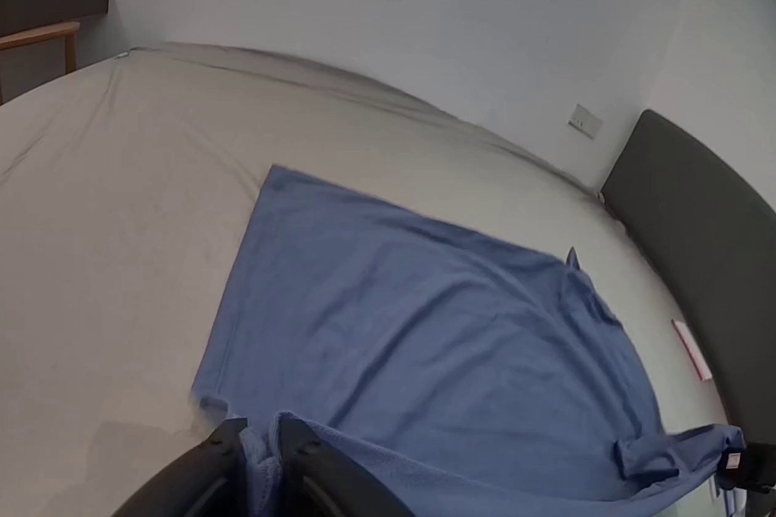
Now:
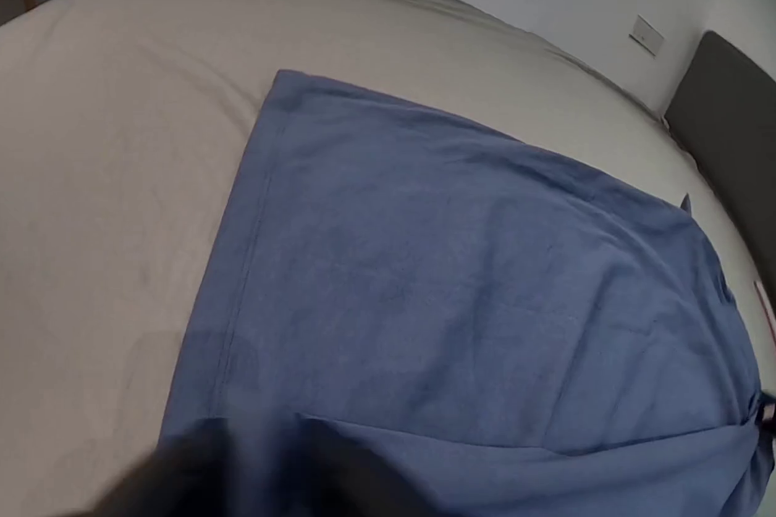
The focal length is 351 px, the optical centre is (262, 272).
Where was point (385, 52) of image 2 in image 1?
[341, 152]
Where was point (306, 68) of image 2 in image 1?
[289, 164]
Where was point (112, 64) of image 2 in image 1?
[168, 143]
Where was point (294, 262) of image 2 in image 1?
[278, 261]
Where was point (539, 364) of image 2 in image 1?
[399, 315]
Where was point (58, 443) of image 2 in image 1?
[171, 320]
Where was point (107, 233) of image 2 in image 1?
[188, 240]
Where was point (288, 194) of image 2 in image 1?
[276, 233]
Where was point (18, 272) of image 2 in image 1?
[140, 251]
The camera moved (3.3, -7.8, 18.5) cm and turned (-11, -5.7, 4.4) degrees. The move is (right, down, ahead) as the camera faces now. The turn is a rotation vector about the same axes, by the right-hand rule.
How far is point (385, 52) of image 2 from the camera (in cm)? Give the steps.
Same point in image 1: (341, 152)
Lens distortion: too large to triangulate
Depth by eye ≈ 34.1 cm
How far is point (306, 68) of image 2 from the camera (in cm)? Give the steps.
Same point in image 1: (289, 164)
Lens distortion: too large to triangulate
Depth by eye ≈ 28.9 cm
